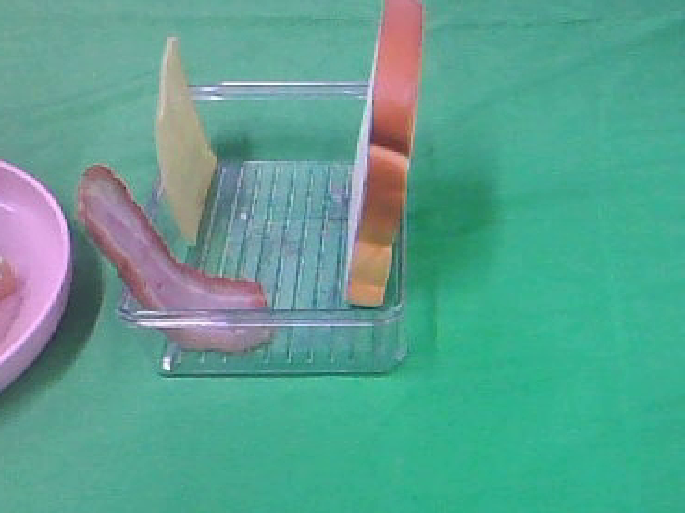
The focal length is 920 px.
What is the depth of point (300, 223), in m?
0.54
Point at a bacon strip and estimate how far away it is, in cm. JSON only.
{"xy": [165, 286], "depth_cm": 44.8}
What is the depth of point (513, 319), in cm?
49.0
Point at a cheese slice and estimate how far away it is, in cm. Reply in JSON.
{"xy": [186, 158], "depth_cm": 51.8}
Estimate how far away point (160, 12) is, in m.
0.68
